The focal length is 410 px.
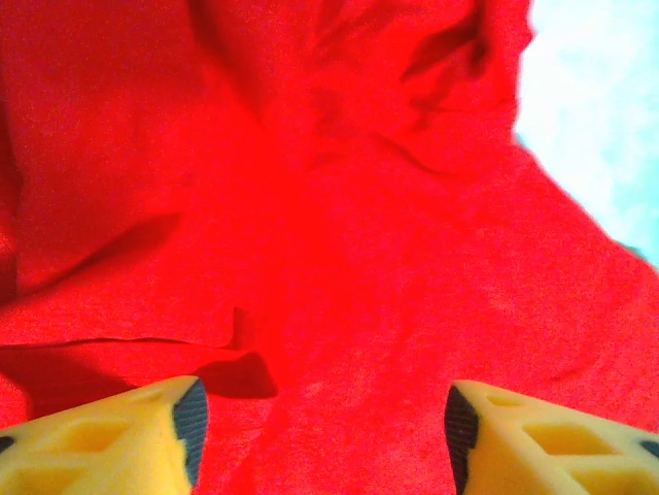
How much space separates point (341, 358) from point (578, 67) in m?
0.224

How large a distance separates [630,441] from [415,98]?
0.163 meters

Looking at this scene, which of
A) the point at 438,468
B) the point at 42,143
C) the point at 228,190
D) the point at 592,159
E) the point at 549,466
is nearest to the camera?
the point at 549,466

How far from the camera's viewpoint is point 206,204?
15.2cm

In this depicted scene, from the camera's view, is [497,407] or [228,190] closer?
[497,407]

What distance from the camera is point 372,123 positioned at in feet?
0.599

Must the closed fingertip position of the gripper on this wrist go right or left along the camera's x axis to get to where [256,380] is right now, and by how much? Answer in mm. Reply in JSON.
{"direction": "left", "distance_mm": 28}

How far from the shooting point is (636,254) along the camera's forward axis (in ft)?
1.053

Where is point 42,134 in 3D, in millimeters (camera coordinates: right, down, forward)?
(-88, -37, 127)

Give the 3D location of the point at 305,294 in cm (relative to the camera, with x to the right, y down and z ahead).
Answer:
(-0.8, 1.9, 18.2)

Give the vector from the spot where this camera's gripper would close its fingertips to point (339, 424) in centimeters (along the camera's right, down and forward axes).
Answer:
(0.8, 5.3, 10.9)

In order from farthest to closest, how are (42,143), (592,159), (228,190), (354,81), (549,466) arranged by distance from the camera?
(592,159), (354,81), (228,190), (42,143), (549,466)

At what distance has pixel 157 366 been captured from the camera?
15.0 centimetres

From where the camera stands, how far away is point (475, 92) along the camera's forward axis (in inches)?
7.83

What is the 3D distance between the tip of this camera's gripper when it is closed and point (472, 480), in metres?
0.034

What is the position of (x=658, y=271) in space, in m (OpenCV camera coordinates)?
(0.282, 0.017, 0.337)

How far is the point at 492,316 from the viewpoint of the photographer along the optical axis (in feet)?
0.812

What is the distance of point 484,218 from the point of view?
0.745ft

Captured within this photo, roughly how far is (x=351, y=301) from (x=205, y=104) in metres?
0.107

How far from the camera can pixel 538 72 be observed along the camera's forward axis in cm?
22.7

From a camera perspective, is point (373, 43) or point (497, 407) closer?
point (497, 407)

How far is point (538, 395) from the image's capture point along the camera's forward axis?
28.7cm

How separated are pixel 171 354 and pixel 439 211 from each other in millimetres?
144

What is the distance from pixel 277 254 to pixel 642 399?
0.402 metres

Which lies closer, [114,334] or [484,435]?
[484,435]

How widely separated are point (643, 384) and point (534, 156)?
0.917ft

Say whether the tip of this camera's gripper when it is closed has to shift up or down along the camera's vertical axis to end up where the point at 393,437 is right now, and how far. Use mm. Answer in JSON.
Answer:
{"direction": "down", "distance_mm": 68}
